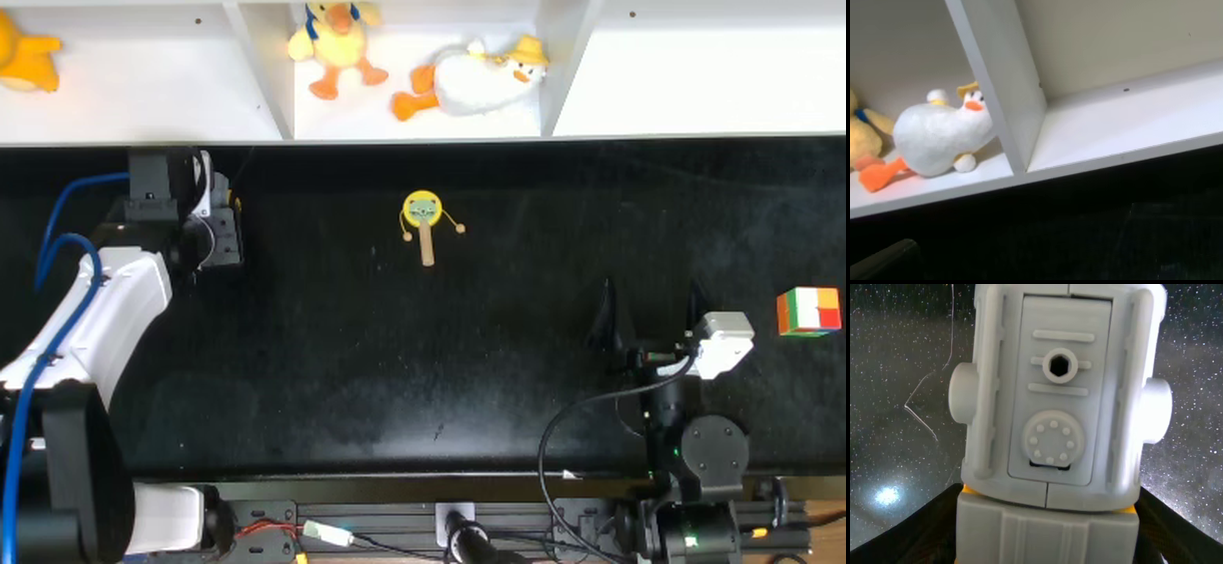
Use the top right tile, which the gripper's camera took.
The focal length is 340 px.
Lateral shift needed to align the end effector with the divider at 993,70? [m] left 0.084
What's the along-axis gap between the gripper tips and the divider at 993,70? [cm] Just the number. 21.7
